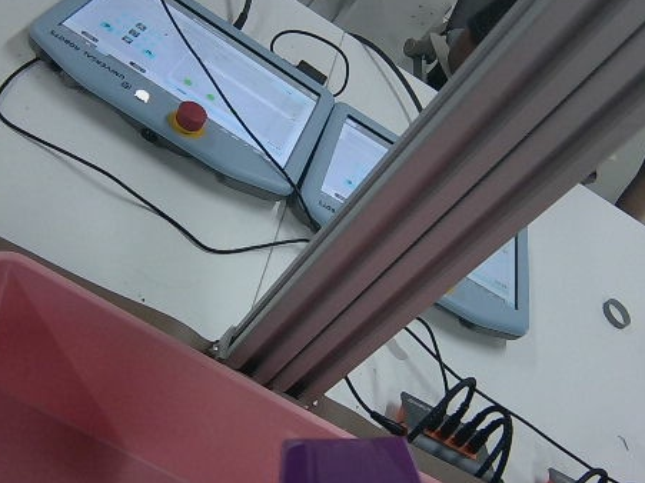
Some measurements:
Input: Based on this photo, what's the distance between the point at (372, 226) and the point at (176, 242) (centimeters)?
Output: 34.4
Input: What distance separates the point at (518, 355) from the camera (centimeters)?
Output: 76.8
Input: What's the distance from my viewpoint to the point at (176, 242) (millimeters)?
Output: 607
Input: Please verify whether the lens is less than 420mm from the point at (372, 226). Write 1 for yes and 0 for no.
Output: 1
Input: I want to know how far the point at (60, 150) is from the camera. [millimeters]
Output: 598
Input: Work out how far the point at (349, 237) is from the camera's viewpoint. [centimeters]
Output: 30.8
